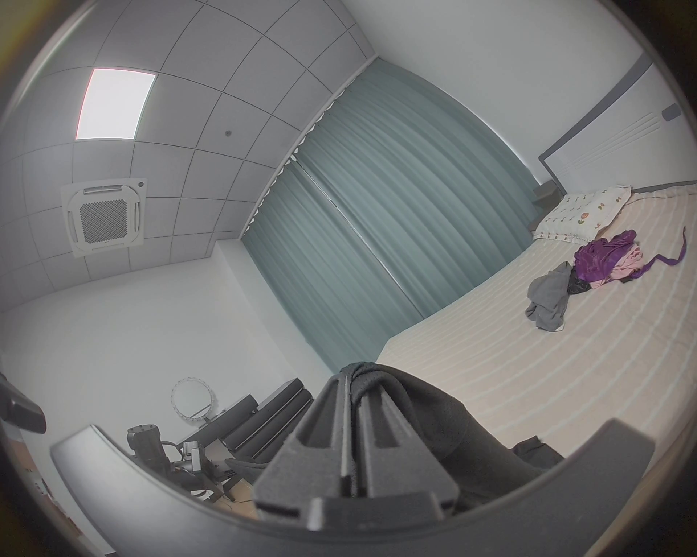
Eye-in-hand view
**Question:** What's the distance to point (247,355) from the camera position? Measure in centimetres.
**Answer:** Point (247,355) sits about 228.6 centimetres away.

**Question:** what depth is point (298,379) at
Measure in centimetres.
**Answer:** Point (298,379) sits about 226.8 centimetres away.

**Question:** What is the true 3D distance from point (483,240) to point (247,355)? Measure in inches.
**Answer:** It comes to 121.6 inches.

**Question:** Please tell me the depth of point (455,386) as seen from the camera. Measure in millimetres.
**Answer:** 581 millimetres, roughly.

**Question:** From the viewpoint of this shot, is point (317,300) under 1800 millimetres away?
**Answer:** no

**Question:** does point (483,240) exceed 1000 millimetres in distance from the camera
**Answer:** yes

